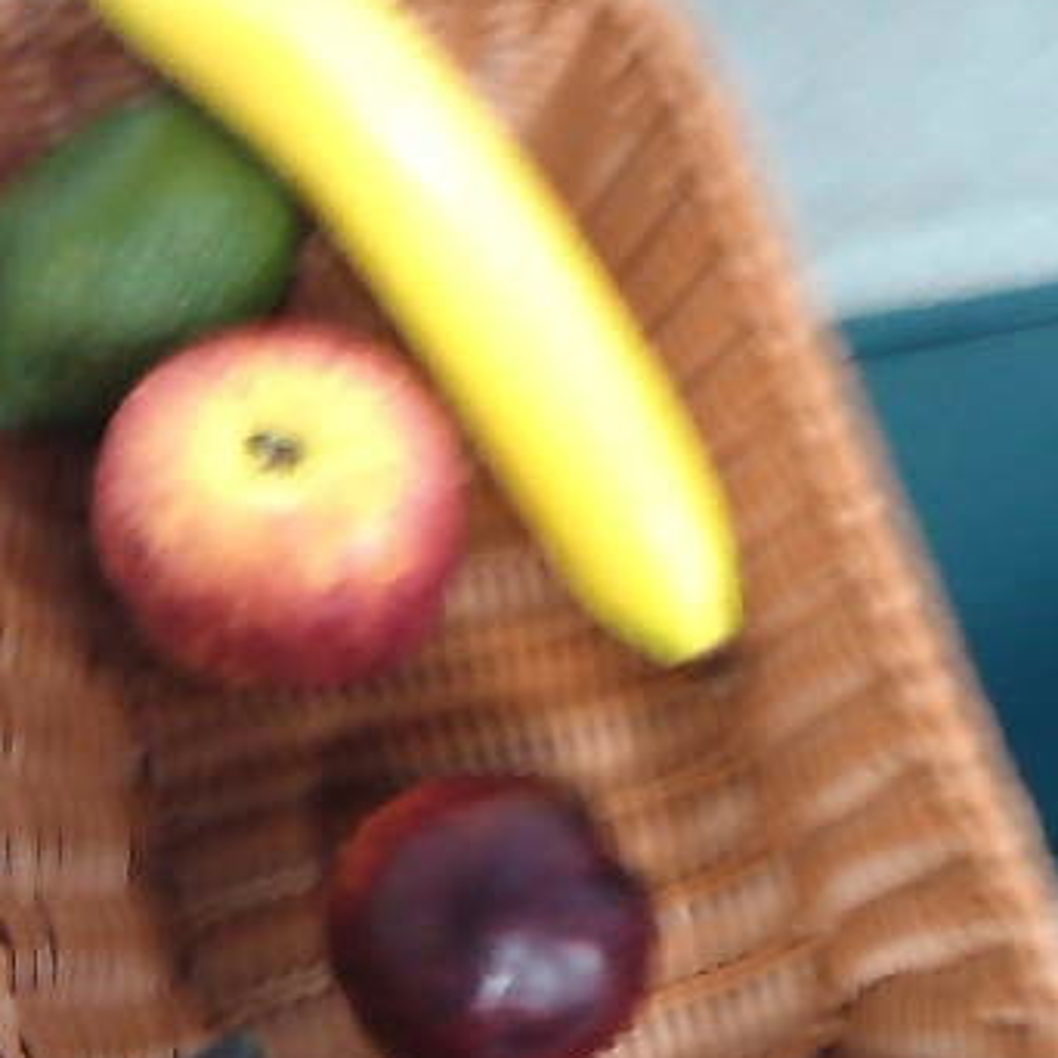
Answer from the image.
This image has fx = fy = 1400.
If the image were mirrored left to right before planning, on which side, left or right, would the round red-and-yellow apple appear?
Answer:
right
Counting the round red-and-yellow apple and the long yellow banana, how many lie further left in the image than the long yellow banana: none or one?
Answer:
one
